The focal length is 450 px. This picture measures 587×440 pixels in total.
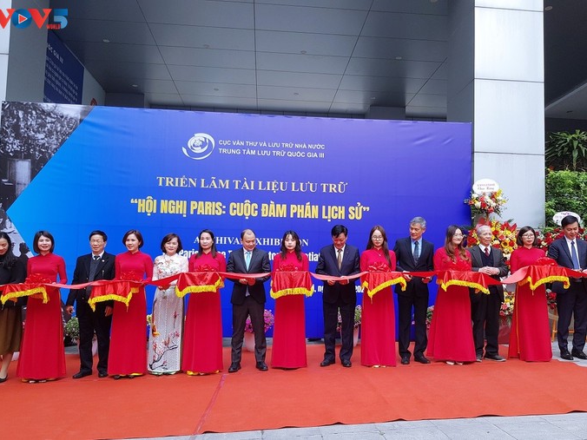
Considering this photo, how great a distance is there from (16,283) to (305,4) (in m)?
6.19

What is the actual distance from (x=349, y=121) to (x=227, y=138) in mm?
1666

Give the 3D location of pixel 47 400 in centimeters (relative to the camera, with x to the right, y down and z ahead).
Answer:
(-193, 142, 353)

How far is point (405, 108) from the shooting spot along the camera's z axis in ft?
40.1

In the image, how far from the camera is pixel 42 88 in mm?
6988

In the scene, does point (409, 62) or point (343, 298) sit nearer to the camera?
point (343, 298)

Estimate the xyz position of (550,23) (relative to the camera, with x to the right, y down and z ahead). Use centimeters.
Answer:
(498, -379, 857)

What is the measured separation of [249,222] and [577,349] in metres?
4.10

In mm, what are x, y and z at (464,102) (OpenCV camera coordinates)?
(2563, -1760, 6680)

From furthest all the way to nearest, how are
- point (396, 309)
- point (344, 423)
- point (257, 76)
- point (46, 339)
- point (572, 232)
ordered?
1. point (257, 76)
2. point (396, 309)
3. point (572, 232)
4. point (46, 339)
5. point (344, 423)

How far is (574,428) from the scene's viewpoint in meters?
2.85

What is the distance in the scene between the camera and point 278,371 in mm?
4440

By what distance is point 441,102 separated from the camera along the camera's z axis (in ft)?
38.9

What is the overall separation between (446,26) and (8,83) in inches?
280

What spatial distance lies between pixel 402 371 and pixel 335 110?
947cm

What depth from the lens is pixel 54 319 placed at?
14.0 ft

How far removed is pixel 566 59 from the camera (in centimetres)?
1003

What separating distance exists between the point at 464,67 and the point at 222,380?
18.5ft

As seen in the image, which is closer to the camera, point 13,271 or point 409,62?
point 13,271

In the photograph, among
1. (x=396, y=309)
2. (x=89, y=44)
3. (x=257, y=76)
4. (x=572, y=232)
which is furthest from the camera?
(x=257, y=76)

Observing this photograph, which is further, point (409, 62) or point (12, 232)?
point (409, 62)

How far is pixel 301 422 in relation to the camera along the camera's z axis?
9.83ft

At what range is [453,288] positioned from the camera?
4731 mm
